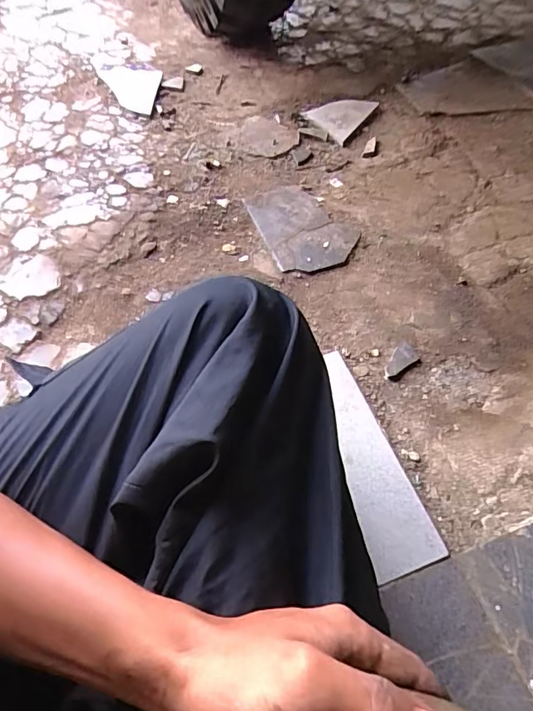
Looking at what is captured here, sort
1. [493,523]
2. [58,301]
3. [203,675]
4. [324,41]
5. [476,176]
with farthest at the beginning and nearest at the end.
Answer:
[324,41]
[476,176]
[58,301]
[493,523]
[203,675]

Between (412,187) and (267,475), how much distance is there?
2.066 ft

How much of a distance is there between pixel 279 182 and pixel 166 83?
37.5 centimetres

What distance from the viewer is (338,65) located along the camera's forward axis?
952mm

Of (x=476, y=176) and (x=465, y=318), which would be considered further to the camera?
(x=476, y=176)

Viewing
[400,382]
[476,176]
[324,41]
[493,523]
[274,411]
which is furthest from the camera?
[324,41]

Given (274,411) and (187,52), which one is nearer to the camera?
(274,411)

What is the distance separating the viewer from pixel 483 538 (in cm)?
47.5

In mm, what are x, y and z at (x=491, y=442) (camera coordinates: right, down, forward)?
(254, 98, 533)

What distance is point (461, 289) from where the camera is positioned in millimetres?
652

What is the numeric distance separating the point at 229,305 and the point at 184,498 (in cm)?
13.2

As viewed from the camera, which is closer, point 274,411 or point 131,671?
point 131,671

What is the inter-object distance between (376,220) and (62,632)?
672 mm

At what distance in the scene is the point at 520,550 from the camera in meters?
0.463

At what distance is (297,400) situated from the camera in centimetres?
33.0

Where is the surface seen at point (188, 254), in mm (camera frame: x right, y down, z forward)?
(-120, -155, 726)

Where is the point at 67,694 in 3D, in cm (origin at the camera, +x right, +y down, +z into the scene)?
(-12.7, 21.7, 30.2)

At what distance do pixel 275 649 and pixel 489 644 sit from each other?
0.316 m

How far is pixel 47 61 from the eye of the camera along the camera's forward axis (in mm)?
1002

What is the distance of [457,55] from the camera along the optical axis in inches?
34.58

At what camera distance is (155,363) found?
32.9cm

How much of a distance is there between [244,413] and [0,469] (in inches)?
7.40

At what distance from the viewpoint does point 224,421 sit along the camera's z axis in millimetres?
278
